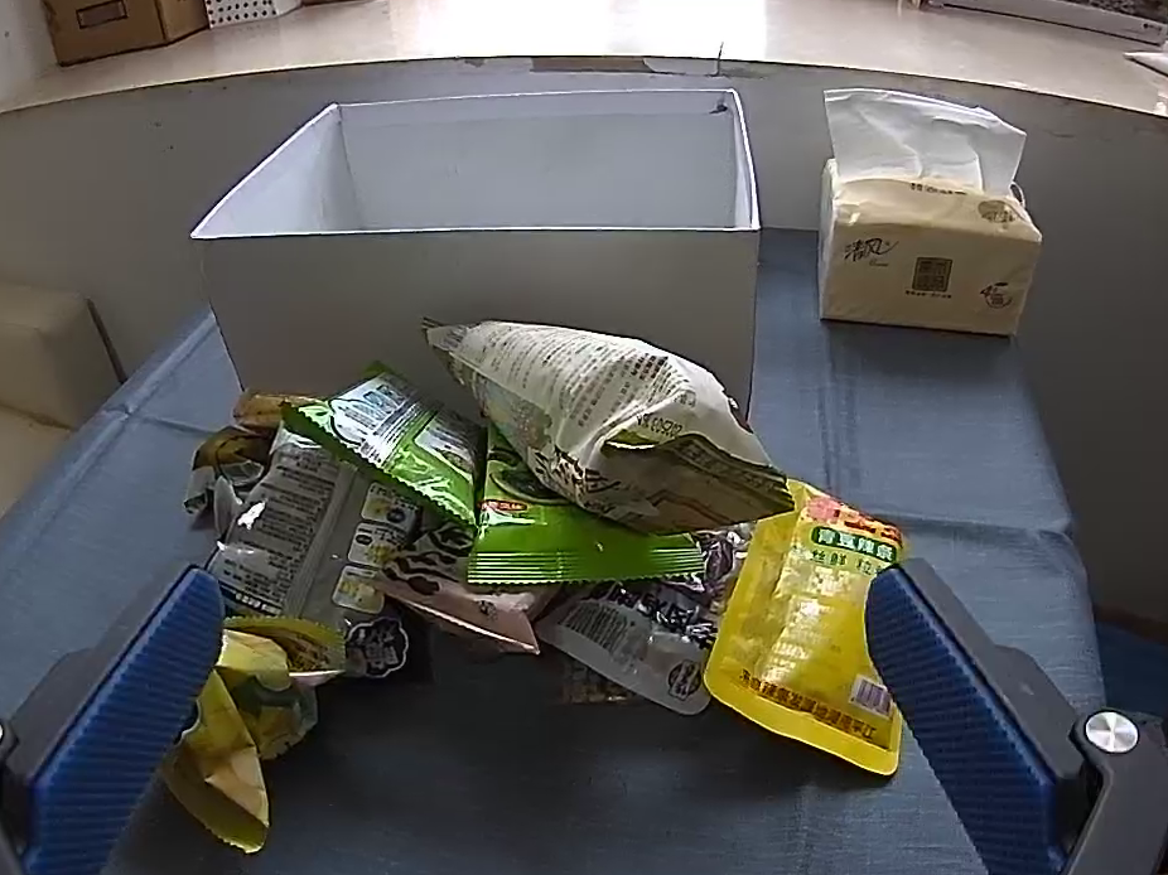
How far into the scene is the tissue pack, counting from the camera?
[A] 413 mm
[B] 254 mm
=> A
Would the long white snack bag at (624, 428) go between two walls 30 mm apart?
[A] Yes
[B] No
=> B
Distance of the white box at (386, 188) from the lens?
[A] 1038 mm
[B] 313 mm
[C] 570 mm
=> C
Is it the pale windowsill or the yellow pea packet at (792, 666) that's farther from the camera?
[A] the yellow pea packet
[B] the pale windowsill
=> B
